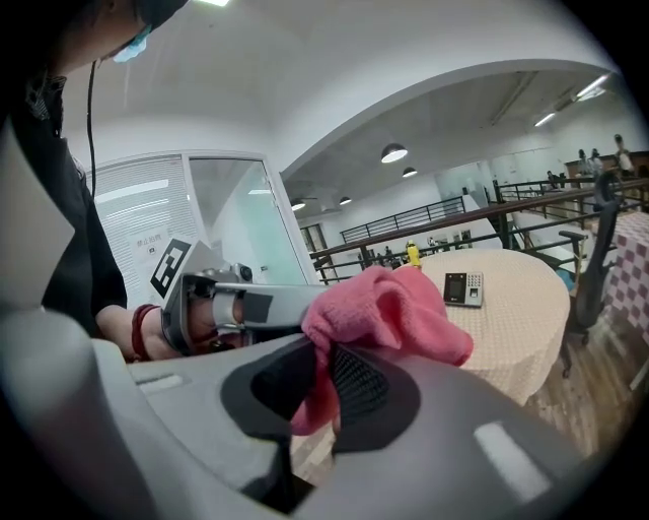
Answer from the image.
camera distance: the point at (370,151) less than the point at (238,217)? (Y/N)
N.

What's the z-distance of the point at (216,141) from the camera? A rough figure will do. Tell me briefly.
About 1.4 metres from the camera.

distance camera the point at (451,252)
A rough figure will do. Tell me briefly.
1.1 metres or so.

